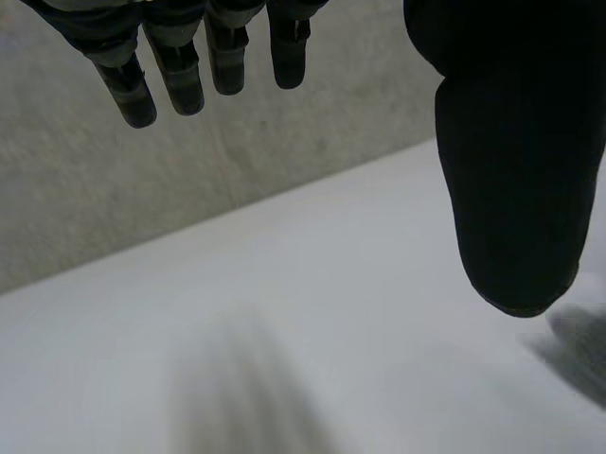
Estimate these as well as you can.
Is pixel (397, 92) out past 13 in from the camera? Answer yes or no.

Yes.

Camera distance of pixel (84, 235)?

Estimated at 66.6 cm.

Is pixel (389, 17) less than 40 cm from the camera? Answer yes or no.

No.

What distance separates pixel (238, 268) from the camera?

Estimated at 56.5 cm.

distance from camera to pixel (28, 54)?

Its depth is about 56.3 cm.

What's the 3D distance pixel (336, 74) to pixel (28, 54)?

I get 53.6 cm.

